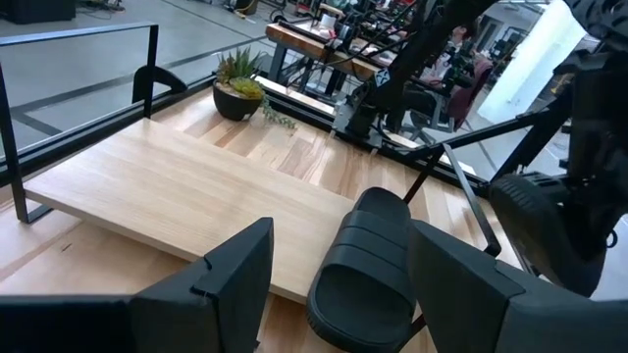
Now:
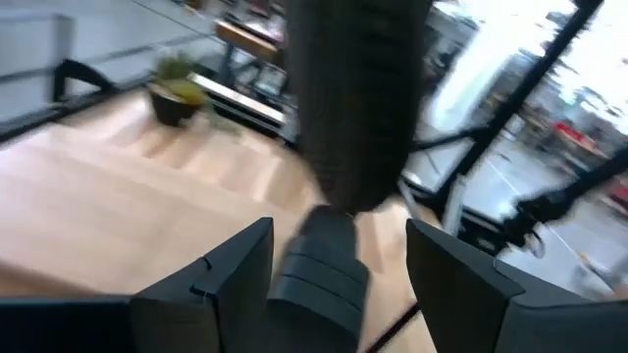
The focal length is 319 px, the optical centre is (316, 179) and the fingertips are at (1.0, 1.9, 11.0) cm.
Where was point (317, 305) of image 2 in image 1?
[371, 270]
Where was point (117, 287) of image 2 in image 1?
[200, 250]
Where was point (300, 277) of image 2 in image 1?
[356, 246]
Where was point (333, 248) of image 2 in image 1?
[385, 223]
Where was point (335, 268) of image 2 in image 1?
[387, 239]
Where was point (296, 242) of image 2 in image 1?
[353, 217]
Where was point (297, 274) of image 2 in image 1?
[353, 243]
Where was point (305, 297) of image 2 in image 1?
[359, 262]
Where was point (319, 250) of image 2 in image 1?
[373, 224]
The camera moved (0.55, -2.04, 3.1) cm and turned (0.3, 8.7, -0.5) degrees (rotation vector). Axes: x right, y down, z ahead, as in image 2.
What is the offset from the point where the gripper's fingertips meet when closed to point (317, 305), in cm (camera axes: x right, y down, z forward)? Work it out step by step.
Match in image 1: (371, 270)
Lens distortion: small
Without the rotation = (371, 270) rotated by (-0.3, -8.7, 0.5) degrees = (321, 271)
Parallax in y = 271 − 305 = -34 px
Pixels from centre = 271 − 179 = 92 px
Depth = (focal length × move down − pixels from centre × move ahead) ÷ parallax = (319 × (-2.04) − 92 × 3.1) ÷ (-34) = (-650.76 − 285.2) ÷ (-34) = -935.96 ÷ (-34) = 27.5 cm
Right of the camera = (x − centre x) × depth ÷ focal length = (317 − 316) × 27.5 ÷ 319 = 0.1 cm
Down from the camera = (y − centre y) × depth ÷ focal length = (305 − 179) × 27.5 ÷ 319 = 10.9 cm
Offset = (right, down, depth) − fingertips = (0.1, 10.9, 27.5) − (1.0, 1.9, 11.0) = (-0.9, 9.0, 16.5) cm
Between the fingers? no
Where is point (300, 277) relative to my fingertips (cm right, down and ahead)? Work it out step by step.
Match in image 1: (356, 246)
Lens distortion: small
Without the rotation = (356, 246) rotated by (-0.3, -8.7, 0.5) degrees = (307, 247)
Parallax in y = 247 − 277 = -30 px
Pixels from centre = 247 − 179 = 68 px
Depth = (focal length × move down − pixels from centre × move ahead) ÷ parallax = (319 × (-2.04) − 68 × 3.1) ÷ (-30) = (-650.76 − 210.8) ÷ (-30) = -861.56 ÷ (-30) = 28.7 cm
Right of the camera = (x − centre x) × depth ÷ focal length = (300 − 316) × 28.7 ÷ 319 = -1.4 cm
Down from the camera = (y − centre y) × depth ÷ focal length = (277 − 179) × 28.7 ÷ 319 = 8.8 cm
Offset = (right, down, depth) − fingertips = (-1.4, 8.8, 28.7) − (1.0, 1.9, 11.0) = (-2.4, 6.9, 17.7) cm
Between the fingers? no
